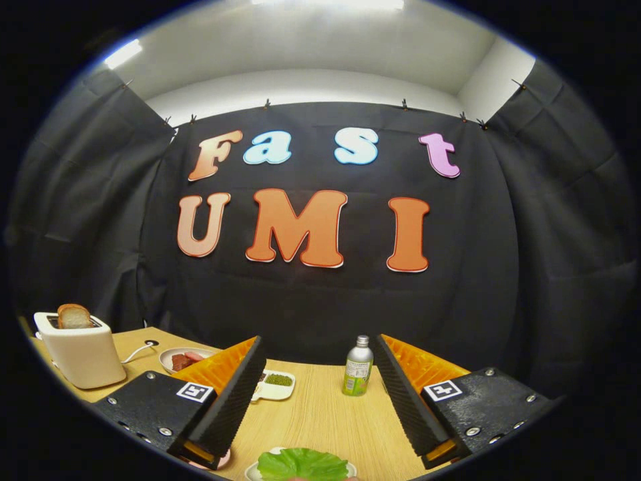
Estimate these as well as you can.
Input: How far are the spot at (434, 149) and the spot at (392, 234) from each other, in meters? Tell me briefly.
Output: The distance of the spot at (434, 149) from the spot at (392, 234) is about 0.570 m.
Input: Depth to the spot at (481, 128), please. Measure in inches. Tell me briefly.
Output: The spot at (481, 128) appears at a camera distance of 33.6 in.
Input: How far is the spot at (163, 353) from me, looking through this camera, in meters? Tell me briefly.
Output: The spot at (163, 353) has a depth from the camera of 0.421 m.
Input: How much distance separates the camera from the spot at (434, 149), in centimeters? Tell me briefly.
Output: The z-distance from the camera to the spot at (434, 149) is 87.5 cm.
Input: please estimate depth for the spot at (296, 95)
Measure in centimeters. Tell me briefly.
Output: The camera is separated from the spot at (296, 95) by 118.3 cm.
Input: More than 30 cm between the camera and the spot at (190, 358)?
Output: yep
